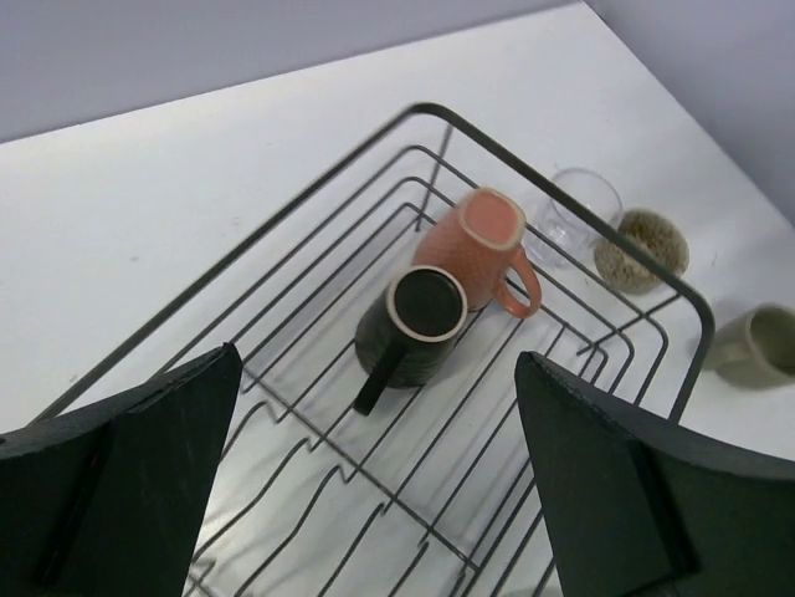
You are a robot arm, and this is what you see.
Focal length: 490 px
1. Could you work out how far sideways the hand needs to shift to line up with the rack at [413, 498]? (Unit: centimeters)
1.8 cm right.
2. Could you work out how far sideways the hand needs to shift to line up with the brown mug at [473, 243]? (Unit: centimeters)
5.3 cm right.
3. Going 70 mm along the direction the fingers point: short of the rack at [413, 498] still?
No.
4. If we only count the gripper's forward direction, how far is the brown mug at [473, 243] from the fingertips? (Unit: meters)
Roughly 0.143 m.
